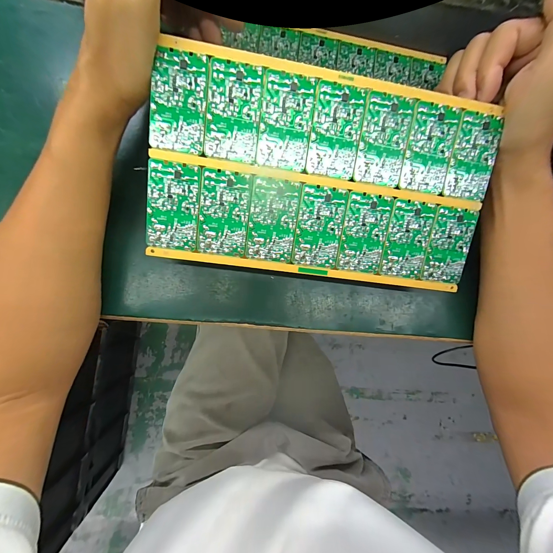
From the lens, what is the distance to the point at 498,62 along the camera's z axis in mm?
183

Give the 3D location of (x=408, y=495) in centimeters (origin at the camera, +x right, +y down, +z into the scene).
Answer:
(54.4, 90.0, 104.6)

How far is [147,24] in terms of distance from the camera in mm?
152

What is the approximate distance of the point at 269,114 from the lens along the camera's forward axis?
0.595 feet

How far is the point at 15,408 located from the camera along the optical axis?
167 millimetres

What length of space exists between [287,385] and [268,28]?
1.427 ft

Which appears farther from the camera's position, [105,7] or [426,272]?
[426,272]

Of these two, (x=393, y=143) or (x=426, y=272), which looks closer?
(x=393, y=143)

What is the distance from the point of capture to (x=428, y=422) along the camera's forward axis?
3.558 ft

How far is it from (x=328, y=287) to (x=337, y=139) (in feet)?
0.420

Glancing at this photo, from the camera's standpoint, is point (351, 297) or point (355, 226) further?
point (351, 297)

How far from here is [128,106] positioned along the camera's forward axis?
0.602 feet

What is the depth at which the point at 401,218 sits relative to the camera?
0.676ft

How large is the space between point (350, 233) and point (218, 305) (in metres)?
0.132

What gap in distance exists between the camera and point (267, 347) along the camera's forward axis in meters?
0.358

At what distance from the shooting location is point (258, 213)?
0.642ft

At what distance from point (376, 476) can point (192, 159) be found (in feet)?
1.561

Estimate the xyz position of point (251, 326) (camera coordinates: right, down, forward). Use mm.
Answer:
(-23, 47, 239)

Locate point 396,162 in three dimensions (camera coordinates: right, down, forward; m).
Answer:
(0.093, -0.088, 0.196)

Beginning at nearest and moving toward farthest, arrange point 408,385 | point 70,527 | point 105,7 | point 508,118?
point 105,7 < point 508,118 < point 70,527 < point 408,385

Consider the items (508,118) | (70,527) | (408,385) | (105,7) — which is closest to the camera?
(105,7)

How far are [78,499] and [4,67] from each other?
910mm

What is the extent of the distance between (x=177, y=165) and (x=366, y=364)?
1069mm
